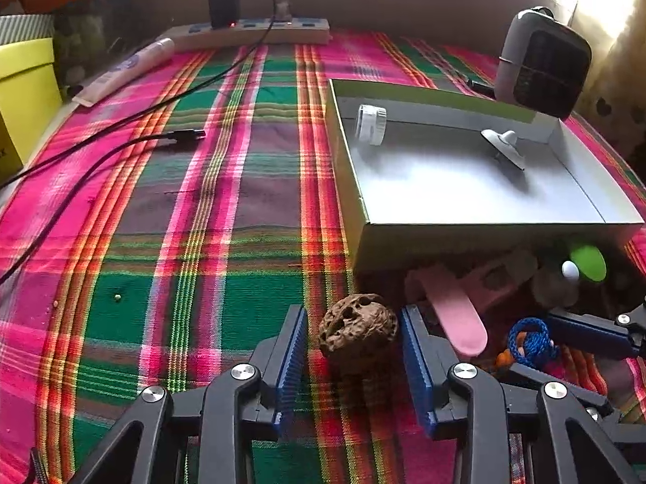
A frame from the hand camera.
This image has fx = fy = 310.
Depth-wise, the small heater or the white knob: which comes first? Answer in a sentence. I'd say the white knob.
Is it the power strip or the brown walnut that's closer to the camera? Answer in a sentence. That's the brown walnut.
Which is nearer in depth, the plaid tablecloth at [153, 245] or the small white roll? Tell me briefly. The plaid tablecloth, it seems.
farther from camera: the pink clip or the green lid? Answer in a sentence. The green lid is the farther one.
